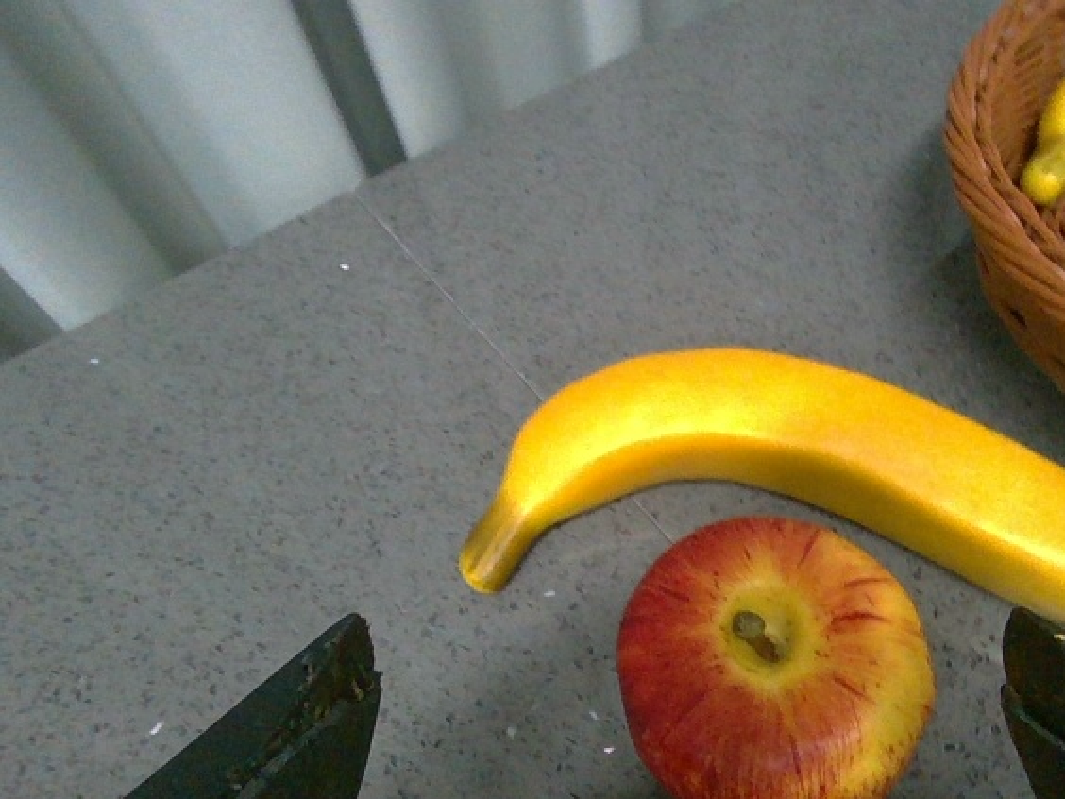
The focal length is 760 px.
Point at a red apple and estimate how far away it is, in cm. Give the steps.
Location: (775, 677)
Edge pixels: (634, 591), (906, 766)
Apparent span = √((906 - 634)² + (766 - 591)²) = 323 px
Real span ≈ 6.3 cm
Depth = focal length × real span / apparent span = 760 × 6.3 / 323 = 14.8 cm
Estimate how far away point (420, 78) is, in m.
0.367
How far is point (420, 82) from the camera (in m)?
0.368
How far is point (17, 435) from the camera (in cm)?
29.6
